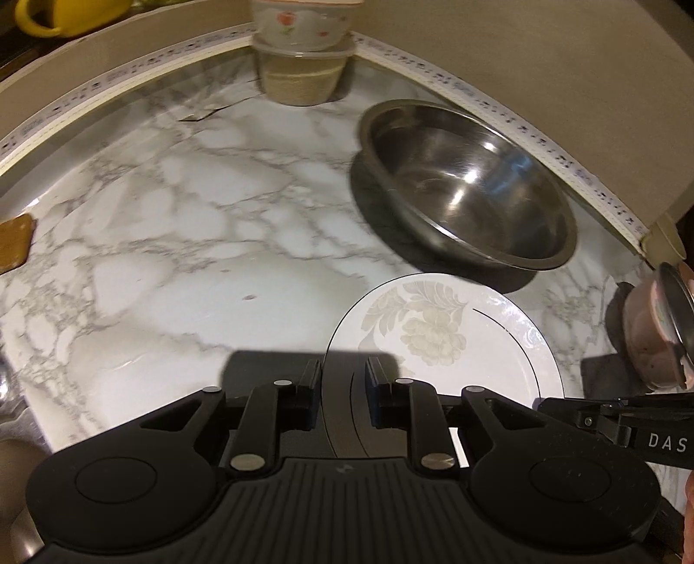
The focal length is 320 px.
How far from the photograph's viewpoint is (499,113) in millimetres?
273

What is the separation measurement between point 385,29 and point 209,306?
1.138ft

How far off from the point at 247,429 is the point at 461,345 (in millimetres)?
149

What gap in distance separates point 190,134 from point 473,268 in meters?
0.287

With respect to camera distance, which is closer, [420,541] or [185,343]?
[420,541]

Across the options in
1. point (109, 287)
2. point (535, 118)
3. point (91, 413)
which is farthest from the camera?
point (535, 118)

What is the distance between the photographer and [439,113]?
0.258 metres

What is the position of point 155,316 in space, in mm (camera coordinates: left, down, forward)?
(116, 17, 177)

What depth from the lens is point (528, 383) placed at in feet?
0.587

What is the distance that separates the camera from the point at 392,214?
0.253m

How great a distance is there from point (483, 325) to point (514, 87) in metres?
0.244

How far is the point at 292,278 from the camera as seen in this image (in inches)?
8.18

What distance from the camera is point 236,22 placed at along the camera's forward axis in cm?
26.4

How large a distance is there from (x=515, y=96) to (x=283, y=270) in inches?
11.14

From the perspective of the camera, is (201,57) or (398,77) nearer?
(201,57)

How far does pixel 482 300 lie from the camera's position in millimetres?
197

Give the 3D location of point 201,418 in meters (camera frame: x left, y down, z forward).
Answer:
(0.039, 0.036, 0.078)

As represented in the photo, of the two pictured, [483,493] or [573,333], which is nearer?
[483,493]

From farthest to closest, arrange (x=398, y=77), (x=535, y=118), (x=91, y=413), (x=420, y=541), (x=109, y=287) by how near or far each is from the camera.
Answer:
(x=398, y=77) → (x=535, y=118) → (x=109, y=287) → (x=91, y=413) → (x=420, y=541)

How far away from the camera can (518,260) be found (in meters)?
0.177

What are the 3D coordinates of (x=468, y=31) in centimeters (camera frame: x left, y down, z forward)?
(-12.6, -25.7, 23.0)

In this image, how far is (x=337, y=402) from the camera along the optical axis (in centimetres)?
14.8

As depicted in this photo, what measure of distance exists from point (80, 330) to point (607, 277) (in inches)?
19.17
